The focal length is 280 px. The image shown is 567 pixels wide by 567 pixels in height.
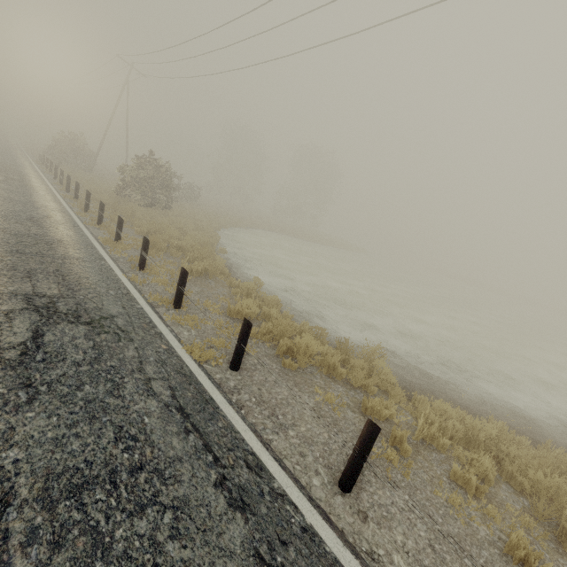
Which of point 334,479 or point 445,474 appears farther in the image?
point 445,474

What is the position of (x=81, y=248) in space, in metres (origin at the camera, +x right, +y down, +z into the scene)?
(-5.86, -1.02, 8.24)

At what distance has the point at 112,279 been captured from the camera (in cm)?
691

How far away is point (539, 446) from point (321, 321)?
6.09m

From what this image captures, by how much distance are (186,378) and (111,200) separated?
671 inches

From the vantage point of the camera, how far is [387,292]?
20.2 m

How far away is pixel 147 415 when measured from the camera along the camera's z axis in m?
3.46

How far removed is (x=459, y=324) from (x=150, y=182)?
21.7 meters

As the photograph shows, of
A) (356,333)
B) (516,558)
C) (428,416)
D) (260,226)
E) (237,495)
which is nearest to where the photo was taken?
(237,495)

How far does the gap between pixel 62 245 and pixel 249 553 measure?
8692 millimetres

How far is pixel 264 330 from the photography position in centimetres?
665

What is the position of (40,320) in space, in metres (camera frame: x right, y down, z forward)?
(-3.86, 0.58, 4.50)

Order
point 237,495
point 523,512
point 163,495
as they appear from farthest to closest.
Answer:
point 523,512 > point 237,495 > point 163,495

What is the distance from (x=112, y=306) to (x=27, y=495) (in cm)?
381

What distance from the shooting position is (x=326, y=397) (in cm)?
523

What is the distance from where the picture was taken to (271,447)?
378cm

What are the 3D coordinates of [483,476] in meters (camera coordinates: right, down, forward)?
(3.14, 3.03, 4.46)

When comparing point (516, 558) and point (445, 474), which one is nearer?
point (516, 558)

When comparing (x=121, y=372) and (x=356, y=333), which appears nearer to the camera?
(x=121, y=372)

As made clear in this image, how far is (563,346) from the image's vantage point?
22234 mm

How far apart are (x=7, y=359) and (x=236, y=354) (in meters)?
3.06

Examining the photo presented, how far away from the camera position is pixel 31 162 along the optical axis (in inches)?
933

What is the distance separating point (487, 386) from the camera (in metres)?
8.98
